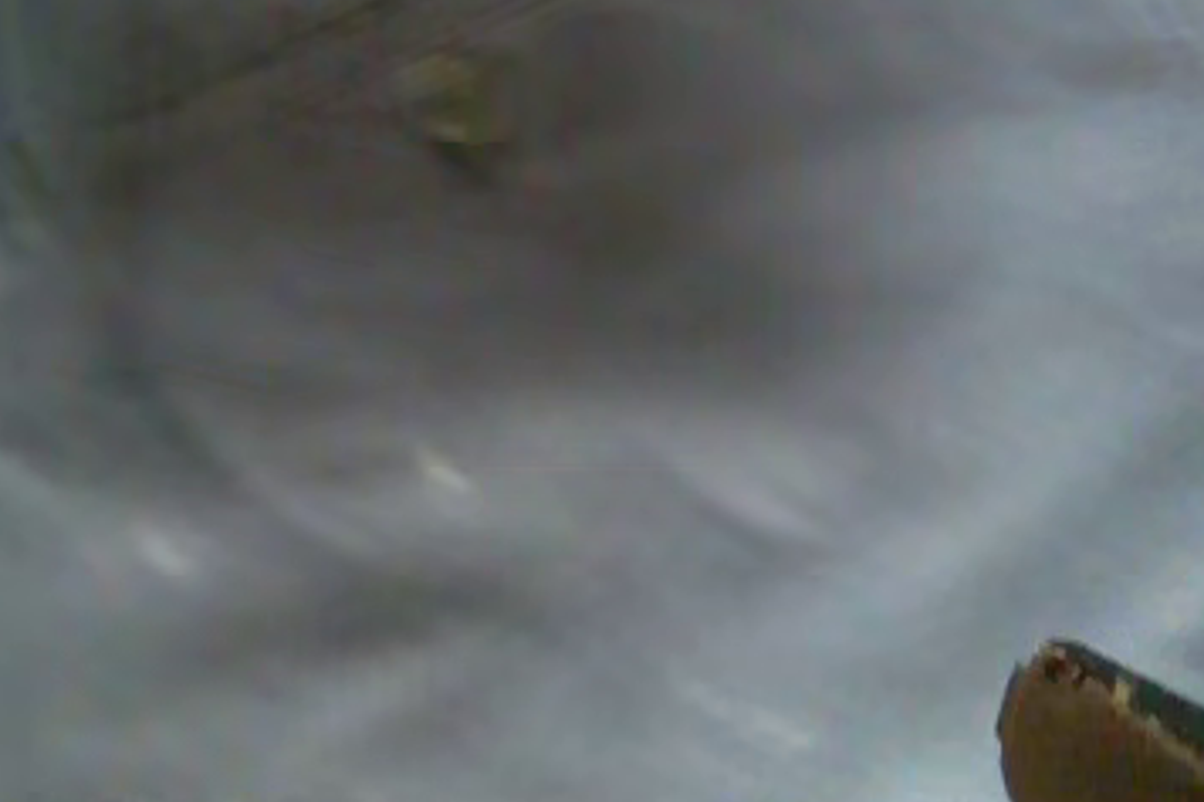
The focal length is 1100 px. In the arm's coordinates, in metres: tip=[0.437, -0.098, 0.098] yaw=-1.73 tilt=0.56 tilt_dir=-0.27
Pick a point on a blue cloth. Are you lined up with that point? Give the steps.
Blue cloth: pixel (705, 194)
Spot straight below the gripper: (446, 562)
Offset right in the image ≈ 0.048 m
Offset up in the image ≈ 0.068 m
Image right, in the arm's axes = (cos(yaw), sin(yaw)) = (cos(-1.73), sin(-1.73)) = (-0.159, -0.987)
Image up, in the arm's axes = (-sin(yaw), cos(yaw)) = (0.987, -0.159)
Move = offset right × image right + offset up × image up = 0.048 × (-0.159, -0.987) + 0.068 × (0.987, -0.159) = (0.059, -0.058) m
Target = tip + move = (0.437, -0.098) + (0.059, -0.058) = (0.496, -0.156) m
Length of the move = √(0.059² + (-0.058)²) = 0.083 m
Lined up (within 0.02 m)? 0.083 ≥ 0.02, so no
